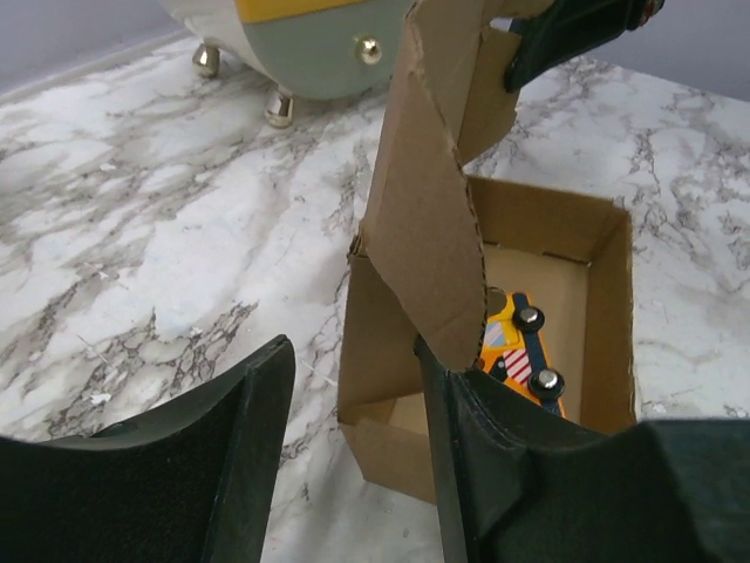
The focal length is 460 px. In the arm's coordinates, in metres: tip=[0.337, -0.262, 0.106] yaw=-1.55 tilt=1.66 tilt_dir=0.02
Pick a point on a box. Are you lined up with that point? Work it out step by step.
Box: pixel (443, 235)
Going straight down, the gripper lands at: (357, 344)
Gap right in the image ≈ 0.014 m
Gap up in the image ≈ -0.025 m (measured in the arm's xy plane; from this camera angle, the point appears above the landing spot)
Image right, in the arm's axes = (cos(yaw), sin(yaw)) = (cos(-1.55), sin(-1.55)) = (0.021, -1.000)
Image up, in the arm's axes = (-sin(yaw), cos(yaw)) = (1.000, 0.021)
Move = gap right · image right + gap up · image up = 0.014 · (0.021, -1.000) + (-0.025) · (1.000, 0.021) = (-0.025, -0.015) m
Goal = tip + move = (0.337, -0.262) + (-0.025, -0.015) = (0.312, -0.277) m
Length of the move = √((-0.025)² + (-0.015)²) = 0.029 m
Lined up (within 0.02 m)? 0.029 ≥ 0.02, so no
